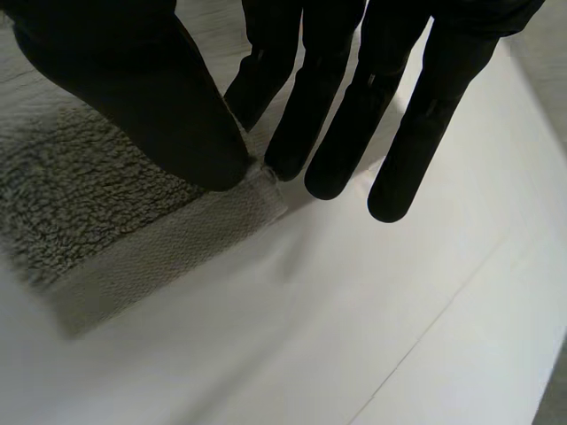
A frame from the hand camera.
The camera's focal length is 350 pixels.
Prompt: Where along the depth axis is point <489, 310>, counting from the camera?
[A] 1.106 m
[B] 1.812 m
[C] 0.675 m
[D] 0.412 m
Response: [D] 0.412 m

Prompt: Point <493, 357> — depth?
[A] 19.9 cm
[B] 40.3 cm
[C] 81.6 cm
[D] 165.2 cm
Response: [B] 40.3 cm

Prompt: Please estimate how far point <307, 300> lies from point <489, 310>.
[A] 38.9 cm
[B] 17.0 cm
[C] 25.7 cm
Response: [C] 25.7 cm

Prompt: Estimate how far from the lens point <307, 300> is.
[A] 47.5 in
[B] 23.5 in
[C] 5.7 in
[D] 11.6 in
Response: [D] 11.6 in

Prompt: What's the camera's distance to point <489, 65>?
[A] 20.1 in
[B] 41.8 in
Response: [A] 20.1 in

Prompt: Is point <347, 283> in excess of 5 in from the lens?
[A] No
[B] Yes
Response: [B] Yes

